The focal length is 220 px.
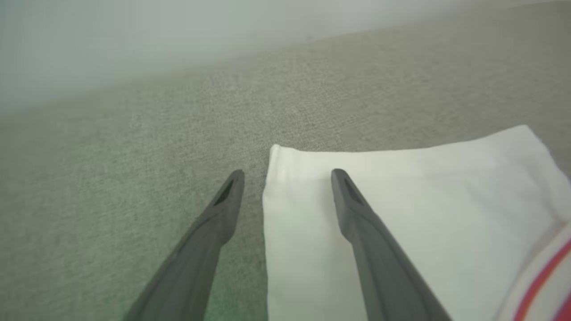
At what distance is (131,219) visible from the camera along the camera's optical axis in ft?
0.342

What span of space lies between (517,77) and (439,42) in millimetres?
74

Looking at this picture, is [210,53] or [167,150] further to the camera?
[210,53]

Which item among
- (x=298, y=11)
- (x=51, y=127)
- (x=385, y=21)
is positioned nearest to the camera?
(x=51, y=127)

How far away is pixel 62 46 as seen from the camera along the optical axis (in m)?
0.232

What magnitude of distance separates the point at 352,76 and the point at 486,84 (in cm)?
11.0

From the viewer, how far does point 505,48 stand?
20.6 centimetres

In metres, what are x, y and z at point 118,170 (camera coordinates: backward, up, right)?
(-0.119, 0.000, -0.094)

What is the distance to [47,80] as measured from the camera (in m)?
0.250

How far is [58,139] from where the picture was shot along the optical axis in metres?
0.133

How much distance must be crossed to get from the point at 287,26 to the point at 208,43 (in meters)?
0.119

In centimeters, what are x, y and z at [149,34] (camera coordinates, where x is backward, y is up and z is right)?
(-25.9, 16.9, -16.8)

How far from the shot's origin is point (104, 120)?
14.1 cm

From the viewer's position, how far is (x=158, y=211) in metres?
0.107

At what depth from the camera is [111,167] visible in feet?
0.392

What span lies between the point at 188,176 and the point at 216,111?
50 mm

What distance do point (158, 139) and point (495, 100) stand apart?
0.779 ft

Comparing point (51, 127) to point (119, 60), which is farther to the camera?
point (119, 60)

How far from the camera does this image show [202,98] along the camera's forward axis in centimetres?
15.0

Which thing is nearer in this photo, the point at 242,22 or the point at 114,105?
the point at 114,105

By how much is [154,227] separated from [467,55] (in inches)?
11.28

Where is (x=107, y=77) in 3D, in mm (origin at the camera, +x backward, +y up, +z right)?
(-278, 124, -237)

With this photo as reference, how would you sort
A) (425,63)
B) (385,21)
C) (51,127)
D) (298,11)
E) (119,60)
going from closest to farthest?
(51,127) → (425,63) → (119,60) → (298,11) → (385,21)
